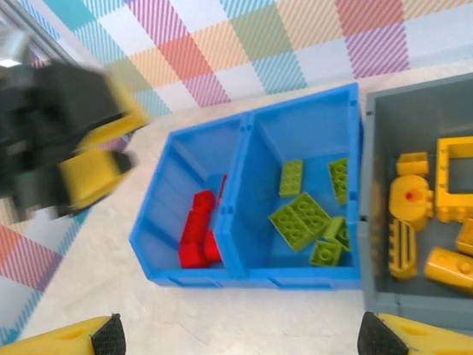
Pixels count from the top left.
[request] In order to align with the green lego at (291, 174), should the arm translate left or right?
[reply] right
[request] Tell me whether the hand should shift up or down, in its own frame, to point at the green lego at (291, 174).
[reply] down
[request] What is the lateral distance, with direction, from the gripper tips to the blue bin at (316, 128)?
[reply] 11.1 centimeters to the right
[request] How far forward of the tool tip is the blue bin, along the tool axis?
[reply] approximately 40.4 centimeters
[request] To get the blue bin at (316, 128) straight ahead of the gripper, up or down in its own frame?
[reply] down
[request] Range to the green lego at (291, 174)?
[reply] approximately 51.8 centimeters
